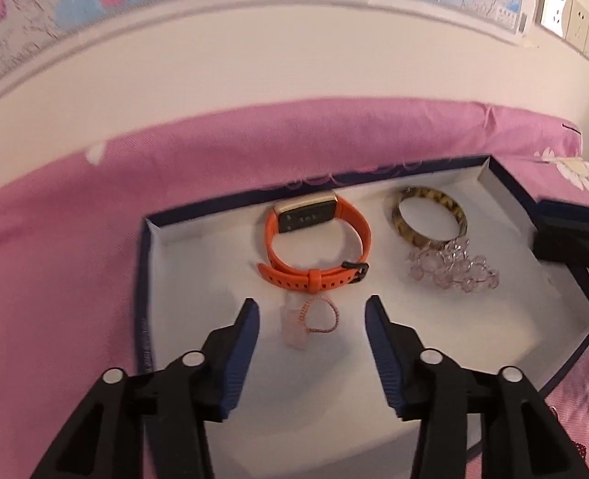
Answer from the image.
<question>How far back from the lens is the spot at column 281, row 264?</question>
<answer>15.7 cm</answer>
<question>Any idea how far the spot at column 536, row 95 is from the spot at column 195, row 282?</question>
<answer>50.5 cm</answer>
<question>Depth estimate for the spot at column 536, row 95, please.</question>
<answer>26.9 cm</answer>
<question>How far does the camera sit from the spot at column 190, row 386?</question>
<answer>6.8 cm</answer>
<question>The spot at column 553, row 254 vs the spot at column 306, row 217: is the first one nearer the camera?</question>
<answer>yes</answer>
<question>How far does the camera sit from the spot at column 261, row 217?</question>
<answer>19.2 cm</answer>
